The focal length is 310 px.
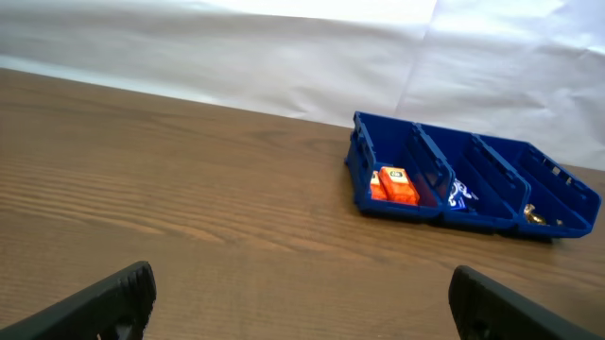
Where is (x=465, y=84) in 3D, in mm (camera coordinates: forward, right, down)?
(555, 310, -158)

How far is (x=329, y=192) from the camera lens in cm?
41.7

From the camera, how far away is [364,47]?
1.710ft

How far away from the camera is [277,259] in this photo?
305mm

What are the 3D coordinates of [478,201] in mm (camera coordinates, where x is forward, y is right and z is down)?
(430, 258, 43)

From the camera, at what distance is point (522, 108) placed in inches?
22.79

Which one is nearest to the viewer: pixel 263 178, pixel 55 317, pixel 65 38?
pixel 55 317

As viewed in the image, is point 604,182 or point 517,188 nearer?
point 517,188

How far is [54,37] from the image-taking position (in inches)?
20.62

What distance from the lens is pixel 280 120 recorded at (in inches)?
22.88

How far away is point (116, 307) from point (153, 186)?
30.3 cm

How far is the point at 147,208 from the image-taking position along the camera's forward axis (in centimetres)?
33.1

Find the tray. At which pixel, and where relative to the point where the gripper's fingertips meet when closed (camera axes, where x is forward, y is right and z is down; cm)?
(430, 142), offset (31.7, 18.2, -7.5)

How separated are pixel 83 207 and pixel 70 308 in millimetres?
297

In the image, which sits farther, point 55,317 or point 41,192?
point 41,192

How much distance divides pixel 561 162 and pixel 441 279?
541 millimetres

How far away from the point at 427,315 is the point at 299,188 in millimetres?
208

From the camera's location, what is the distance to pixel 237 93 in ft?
1.877
